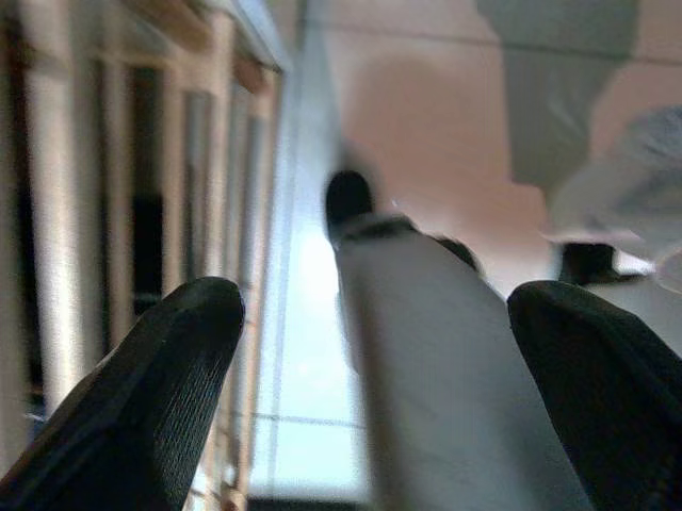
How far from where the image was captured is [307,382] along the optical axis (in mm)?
650

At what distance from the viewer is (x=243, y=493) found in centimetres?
61.0

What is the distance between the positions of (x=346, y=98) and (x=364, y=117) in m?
0.035

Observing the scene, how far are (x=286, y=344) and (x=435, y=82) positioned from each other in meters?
0.428

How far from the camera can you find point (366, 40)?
56.1 cm

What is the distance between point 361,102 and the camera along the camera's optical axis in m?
0.577

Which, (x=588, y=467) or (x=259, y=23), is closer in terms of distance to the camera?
(x=588, y=467)

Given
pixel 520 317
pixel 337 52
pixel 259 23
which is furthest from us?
pixel 337 52

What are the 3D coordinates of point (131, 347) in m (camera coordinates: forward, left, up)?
(0.070, 0.035, -0.015)

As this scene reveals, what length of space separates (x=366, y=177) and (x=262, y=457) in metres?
0.476

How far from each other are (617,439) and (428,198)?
0.552 metres

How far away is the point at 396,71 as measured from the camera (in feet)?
1.861

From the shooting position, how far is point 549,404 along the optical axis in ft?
0.290

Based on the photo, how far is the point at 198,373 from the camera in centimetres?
7.9

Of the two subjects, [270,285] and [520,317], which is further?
[270,285]

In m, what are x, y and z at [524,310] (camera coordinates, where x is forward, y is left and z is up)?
(0.098, -0.041, -0.013)

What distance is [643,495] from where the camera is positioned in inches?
2.50

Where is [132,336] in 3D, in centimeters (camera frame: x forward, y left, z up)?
(7.3, 3.6, -1.4)

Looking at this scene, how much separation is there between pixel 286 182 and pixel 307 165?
38 millimetres

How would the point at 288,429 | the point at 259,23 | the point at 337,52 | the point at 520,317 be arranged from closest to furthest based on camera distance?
the point at 520,317, the point at 259,23, the point at 337,52, the point at 288,429

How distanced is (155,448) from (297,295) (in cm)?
57.0

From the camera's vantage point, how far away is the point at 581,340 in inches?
3.03
